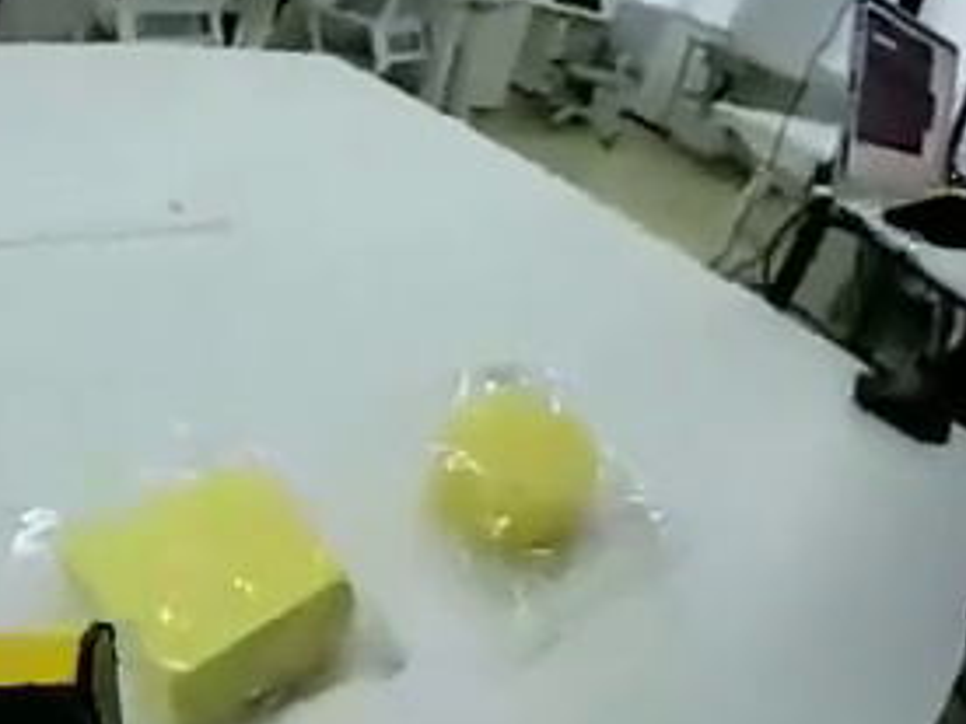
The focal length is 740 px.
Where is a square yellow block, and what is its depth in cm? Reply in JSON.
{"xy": [232, 596], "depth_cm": 21.1}
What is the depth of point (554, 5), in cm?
440.7
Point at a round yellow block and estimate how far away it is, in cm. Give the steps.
Pixel: (519, 459)
Edges: (435, 456), (596, 489)
Size in pixels = √((596 - 435)² + (489 - 456)²) = 164 px
Real size ≈ 7.5 cm
Distance = focal length × real size / size in pixels = 740 × 7.5 / 164 = 33.8 cm
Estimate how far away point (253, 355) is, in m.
0.40
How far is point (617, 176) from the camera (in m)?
3.92
